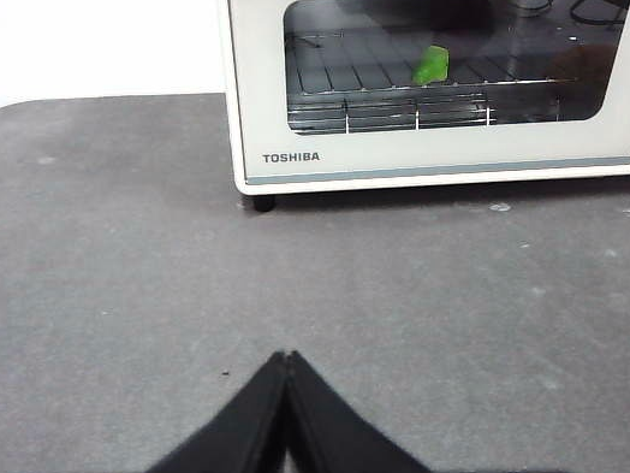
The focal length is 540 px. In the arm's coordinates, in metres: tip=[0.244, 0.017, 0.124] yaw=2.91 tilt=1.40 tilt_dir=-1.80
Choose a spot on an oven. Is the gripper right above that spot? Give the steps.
Oven: at (434, 77)
Going straight down, the gripper lands: below the picture
Gap right in the picture ~ 0.103 m
Gap up in the picture ~ 0.296 m
Picture right, in the arm's axes = (cos(yaw), sin(yaw)) = (cos(2.91), sin(2.91)) = (-0.973, 0.230)
Picture up, in the arm's axes = (-sin(yaw), cos(yaw)) = (-0.230, -0.973)
Move = gap right * picture right + gap up * picture up = 0.103 * (-0.973, 0.230) + 0.296 * (-0.230, -0.973) = (-0.168, -0.264) m
Goal = tip + move = (0.244, 0.017) + (-0.168, -0.264) = (0.076, -0.247) m
Distance to move = sqrt((-0.168)**2 + (-0.264)**2) = 0.313 m
Lined up (within 0.02 m)? 0.313 >= 0.02, so no
